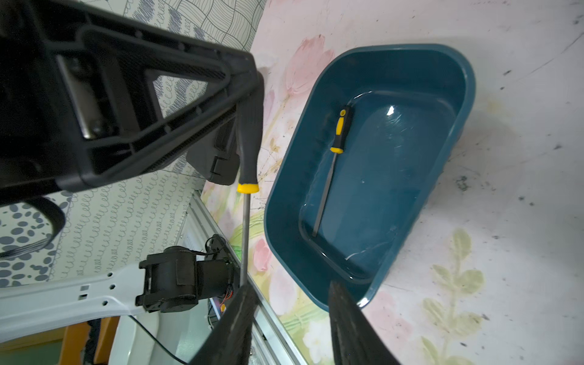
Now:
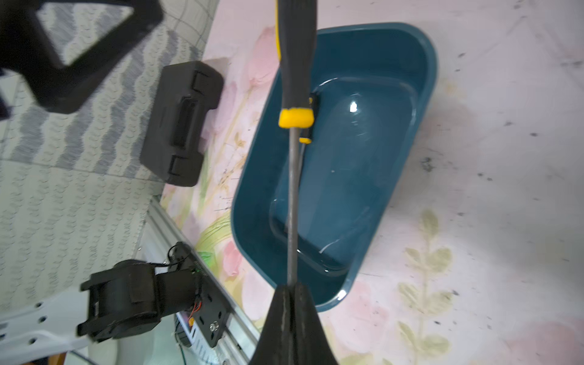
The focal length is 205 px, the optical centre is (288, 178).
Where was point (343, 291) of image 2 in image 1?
[365, 299]
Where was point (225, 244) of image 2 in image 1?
[256, 241]
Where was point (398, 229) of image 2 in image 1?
[427, 245]
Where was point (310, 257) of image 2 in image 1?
[335, 263]
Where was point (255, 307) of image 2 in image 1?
[281, 303]
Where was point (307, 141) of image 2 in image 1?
[339, 151]
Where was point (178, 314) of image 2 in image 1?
[211, 299]
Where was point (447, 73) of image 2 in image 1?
[490, 90]
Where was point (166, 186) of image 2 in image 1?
[206, 183]
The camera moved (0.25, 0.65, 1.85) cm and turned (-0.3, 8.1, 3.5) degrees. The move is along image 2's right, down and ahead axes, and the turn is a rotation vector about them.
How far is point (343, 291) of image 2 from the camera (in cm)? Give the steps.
Same point in image 1: (365, 299)
Lens distortion: small, but non-square pixels can throw off triangulation
Depth by eye ≈ 16.1 cm
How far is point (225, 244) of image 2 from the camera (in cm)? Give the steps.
Same point in image 1: (256, 241)
Lens distortion: small
Corrected for the turn = (256, 241) rotated by (0.3, -8.1, -3.5) degrees = (230, 245)
Shift in x = 230 − 225 = 5 px, too small to triangulate
Depth by eye ≈ 35.9 cm
